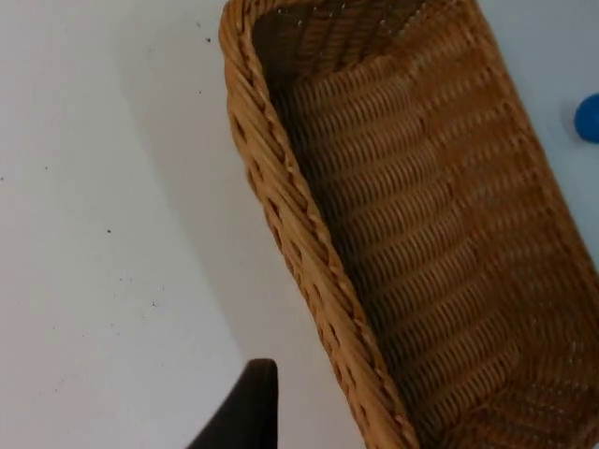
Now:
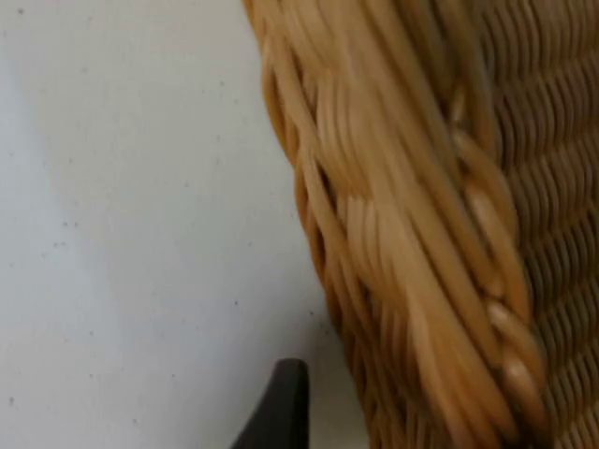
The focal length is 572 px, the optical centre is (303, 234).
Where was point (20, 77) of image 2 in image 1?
[161, 176]
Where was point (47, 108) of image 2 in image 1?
[171, 187]
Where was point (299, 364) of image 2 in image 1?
on the gripper
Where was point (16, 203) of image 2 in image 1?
[163, 220]
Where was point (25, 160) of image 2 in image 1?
[165, 205]
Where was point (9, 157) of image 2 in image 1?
[160, 204]
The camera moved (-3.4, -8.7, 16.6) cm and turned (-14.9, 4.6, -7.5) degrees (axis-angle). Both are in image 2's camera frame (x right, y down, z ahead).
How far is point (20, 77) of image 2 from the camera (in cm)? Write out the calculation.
In image 1: (161, 176)
Lens distortion: small
Corrected for the turn = (161, 176) rotated by (14.9, -4.6, 7.5) degrees = (119, -9)
Disparity in x = 119 - 20 = 99 px
Pixels from centre = 119 - 303 = -184 px
Depth = (focal length · move right - pixels from centre · move ahead) / disparity = (572 · (-3.4) - (-184) · 16.6) / 99 = (-1944.8 - (-3054.4)) / 99 = 1109.6 / 99 = 11.2 cm
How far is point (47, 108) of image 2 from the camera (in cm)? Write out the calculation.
In image 1: (171, 187)
Lens distortion: small
Corrected for the turn = (171, 187) rotated by (14.9, -4.6, 7.5) degrees = (130, 6)
Disparity in y = 6 - 108 = -102 px
Pixels from centre = 6 - 234 = -228 px
Depth = (focal length · move down - pixels from centre · move ahead) / disparity = (572 · (-8.7) - (-228) · 16.6) / (-102) = (-4976.4 - (-3784.8)) / (-102) = -1191.6 / (-102) = 11.7 cm
